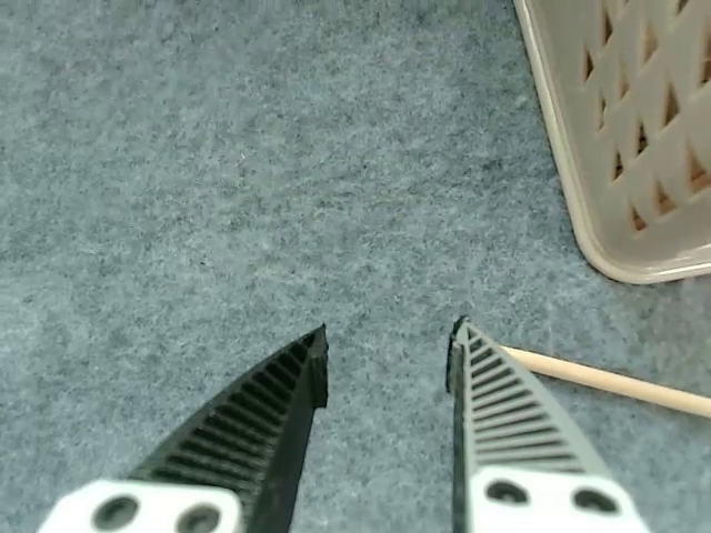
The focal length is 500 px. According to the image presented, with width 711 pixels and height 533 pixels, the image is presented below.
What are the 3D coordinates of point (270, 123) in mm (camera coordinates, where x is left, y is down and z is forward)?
(32, -54, 193)

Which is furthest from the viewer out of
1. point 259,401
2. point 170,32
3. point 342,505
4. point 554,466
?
point 170,32

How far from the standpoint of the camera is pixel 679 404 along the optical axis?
152 millimetres

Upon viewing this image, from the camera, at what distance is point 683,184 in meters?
0.11

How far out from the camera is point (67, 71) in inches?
8.30

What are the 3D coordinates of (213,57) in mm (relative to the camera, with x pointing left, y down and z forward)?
(56, -84, 203)

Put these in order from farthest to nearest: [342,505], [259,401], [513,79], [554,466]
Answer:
[513,79] → [342,505] → [259,401] → [554,466]

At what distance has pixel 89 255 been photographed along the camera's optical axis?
0.19m

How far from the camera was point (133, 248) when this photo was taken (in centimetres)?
18.9

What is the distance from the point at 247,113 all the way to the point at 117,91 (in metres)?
0.06

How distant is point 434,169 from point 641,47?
7.5 centimetres

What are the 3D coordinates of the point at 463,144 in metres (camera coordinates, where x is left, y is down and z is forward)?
(-0.040, -0.044, 0.182)

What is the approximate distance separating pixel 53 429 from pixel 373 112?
0.532 feet

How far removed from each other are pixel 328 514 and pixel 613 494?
0.11m

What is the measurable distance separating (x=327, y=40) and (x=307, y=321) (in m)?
0.11

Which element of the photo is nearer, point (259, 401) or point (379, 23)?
point (259, 401)

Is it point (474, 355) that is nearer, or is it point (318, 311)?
point (474, 355)

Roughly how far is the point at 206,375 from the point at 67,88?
0.14m

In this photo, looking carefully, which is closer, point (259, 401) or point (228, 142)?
point (259, 401)

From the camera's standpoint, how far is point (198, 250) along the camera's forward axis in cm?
18.5

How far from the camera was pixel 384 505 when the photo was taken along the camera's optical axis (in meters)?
0.16

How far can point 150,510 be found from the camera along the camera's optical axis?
72 mm

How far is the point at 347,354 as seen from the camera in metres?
0.17
